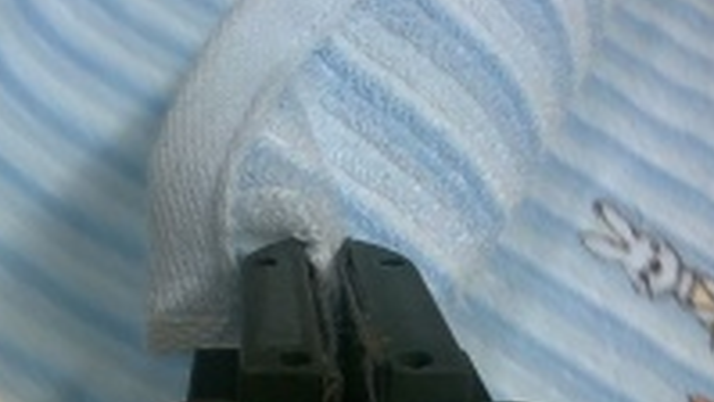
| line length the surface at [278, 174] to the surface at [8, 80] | 88 mm |
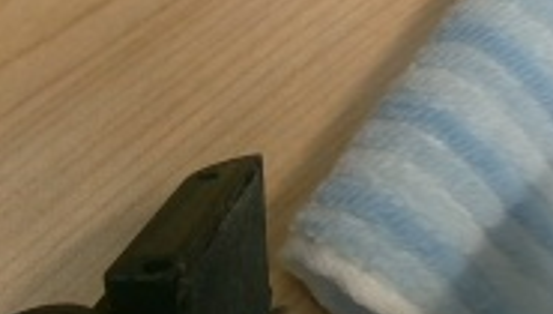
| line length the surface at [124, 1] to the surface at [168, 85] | 20 mm |
